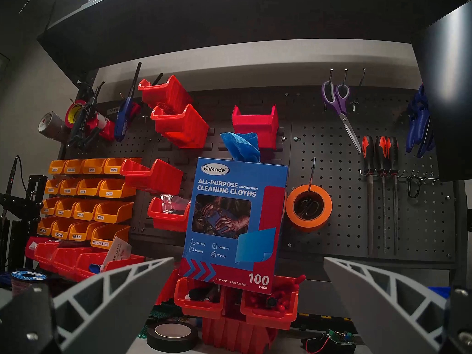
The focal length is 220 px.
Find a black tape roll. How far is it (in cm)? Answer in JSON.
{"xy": [172, 336], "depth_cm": 44.0}
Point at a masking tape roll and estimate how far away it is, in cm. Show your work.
Pixel: (304, 225)
Opposite edges: (296, 188), (322, 226)
Span in the image = sqrt((322 - 296)**2 + (226 - 188)**2) = 46 px
Physical span ~ 11.6 cm
Depth = focal length * physical span / span in the image = 220 * 11.6 / 46 = 55.5 cm
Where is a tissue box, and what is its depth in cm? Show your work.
Pixel: (235, 214)
Opposite edges: (224, 285), (244, 162)
Span in the image = sqrt((244 - 224)**2 + (285 - 162)**2) = 125 px
Physical span ~ 23.3 cm
Depth = focal length * physical span / span in the image = 220 * 23.3 / 125 = 41.0 cm
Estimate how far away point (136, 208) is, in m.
0.705
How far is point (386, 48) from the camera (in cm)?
74.9
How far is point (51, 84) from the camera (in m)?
1.158
